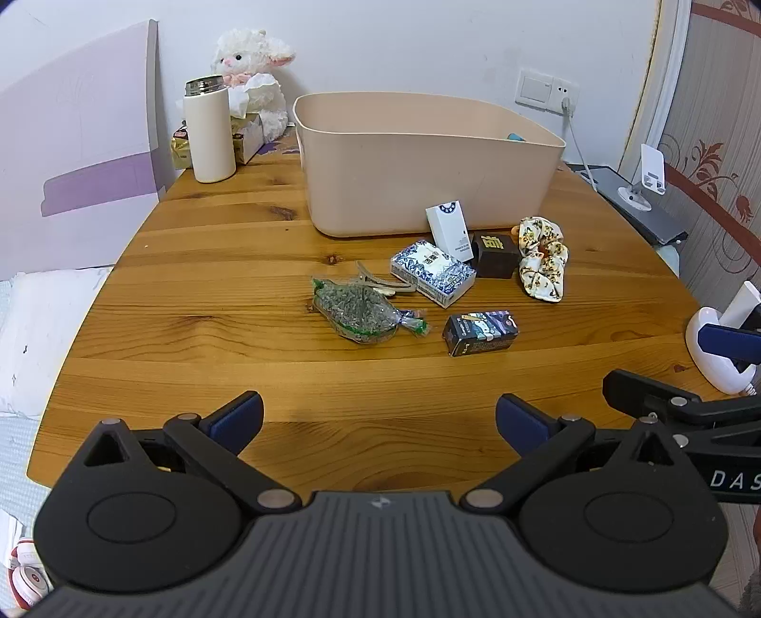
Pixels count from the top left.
the dark box at 469,333 span across - 3 cm.
Euclidean the plush lamb at 244,59–the dark box at 469,333 - 59 cm.
the plush lamb observed depth - 47 cm.
the white box at 445,217 camera depth - 33 cm.
